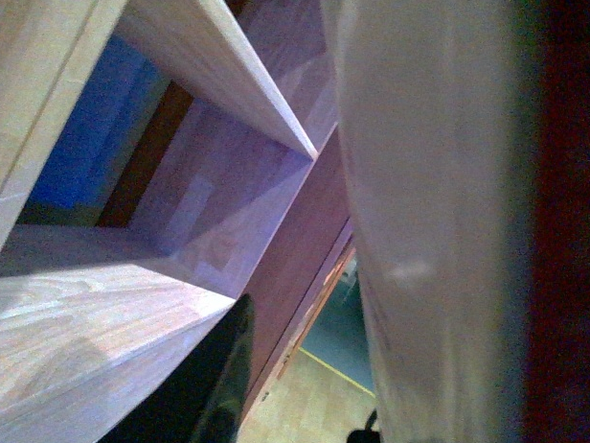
Would the spot at pixel x=579, y=336 be farther from the viewpoint than the spot at pixel x=194, y=137? (Y/N)
N

Is the spot at pixel x=166, y=197 out past 0.6 m from the camera? (Y/N)
Y

Which one is more distant from the lens: the spot at pixel x=204, y=147 or the spot at pixel x=480, y=228?
spot at pixel x=204, y=147

In this photo, does the spot at pixel x=55, y=402 lie less than 0.16 m from the point the shot was taken from? (Y/N)
N

